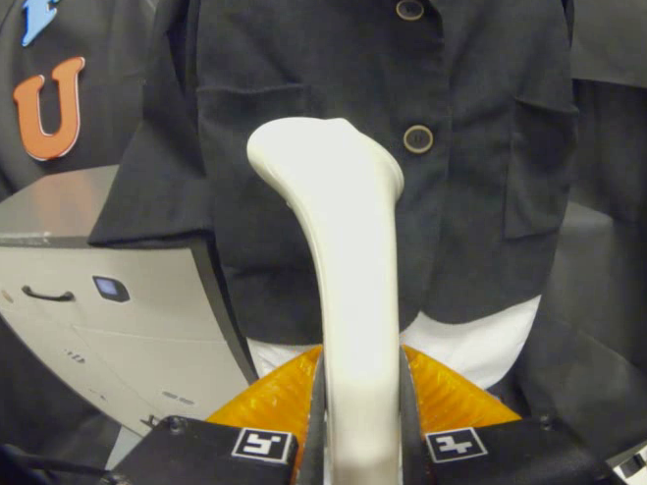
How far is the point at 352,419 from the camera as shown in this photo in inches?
4.08

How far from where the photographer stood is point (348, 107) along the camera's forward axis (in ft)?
0.666

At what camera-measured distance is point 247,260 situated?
23.9 centimetres

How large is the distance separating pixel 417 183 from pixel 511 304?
0.192 meters

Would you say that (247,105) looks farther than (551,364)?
No

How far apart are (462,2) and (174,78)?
0.271 m

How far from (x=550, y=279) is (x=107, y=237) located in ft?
3.497

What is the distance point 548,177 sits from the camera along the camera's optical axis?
24.1 cm

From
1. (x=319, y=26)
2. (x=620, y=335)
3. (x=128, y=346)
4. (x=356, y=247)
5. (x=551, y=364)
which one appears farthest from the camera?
(x=551, y=364)

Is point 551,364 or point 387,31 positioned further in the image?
point 551,364

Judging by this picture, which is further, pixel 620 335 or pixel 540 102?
pixel 620 335

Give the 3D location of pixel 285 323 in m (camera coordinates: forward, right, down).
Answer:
(0.262, -0.034, 0.079)

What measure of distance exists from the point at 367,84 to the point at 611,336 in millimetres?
997

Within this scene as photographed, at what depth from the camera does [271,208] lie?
22.4 centimetres

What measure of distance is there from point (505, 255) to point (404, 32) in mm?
249

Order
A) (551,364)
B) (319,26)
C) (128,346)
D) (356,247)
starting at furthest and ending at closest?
(551,364), (128,346), (319,26), (356,247)

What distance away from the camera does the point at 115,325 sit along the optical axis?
0.325 meters

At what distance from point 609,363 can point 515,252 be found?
0.841 meters

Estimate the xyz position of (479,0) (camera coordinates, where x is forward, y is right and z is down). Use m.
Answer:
(0.171, 0.129, -0.248)

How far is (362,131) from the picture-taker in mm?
210

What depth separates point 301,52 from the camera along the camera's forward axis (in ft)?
0.599

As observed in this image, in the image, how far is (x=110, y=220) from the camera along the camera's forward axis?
233mm

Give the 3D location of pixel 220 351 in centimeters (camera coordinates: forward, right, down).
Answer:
(35.7, -13.1, 15.6)
